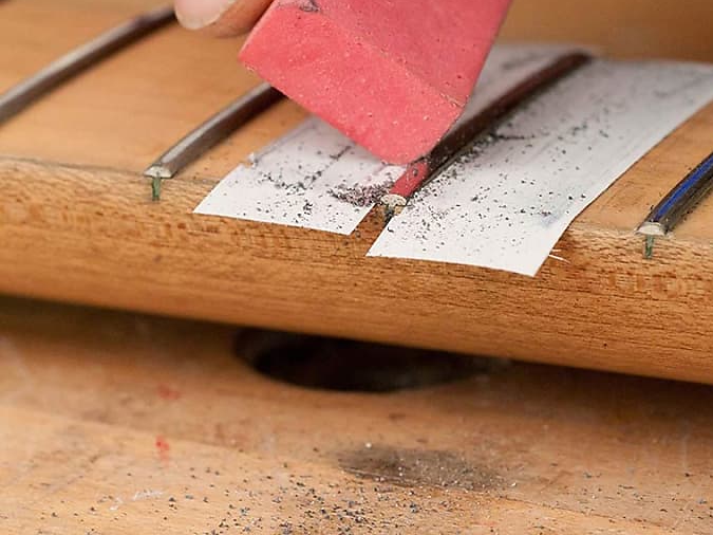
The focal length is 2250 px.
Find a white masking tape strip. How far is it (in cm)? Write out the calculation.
Pixel: (340, 165)
Edges: (198, 213), (575, 48)
Apparent size = √((575 - 198)² + (213 - 48)²) = 412 px
Actual size ≈ 4.1 cm
Depth = focal length × actual size / apparent size = 2250 × 4.1 / 412 = 22.4 cm
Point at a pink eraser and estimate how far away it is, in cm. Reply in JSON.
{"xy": [383, 30], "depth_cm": 21.9}
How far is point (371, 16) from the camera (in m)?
0.22
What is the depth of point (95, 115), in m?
0.24
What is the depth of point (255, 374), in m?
0.24
